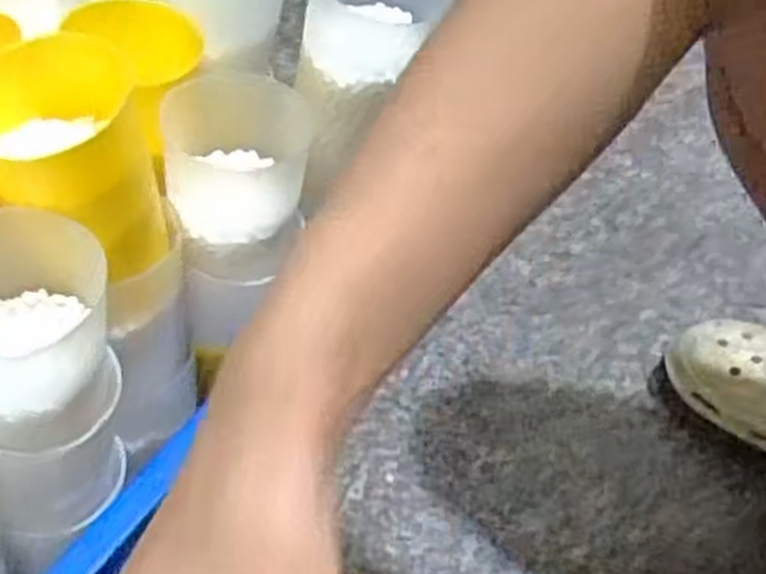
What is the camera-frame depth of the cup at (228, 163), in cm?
42.3
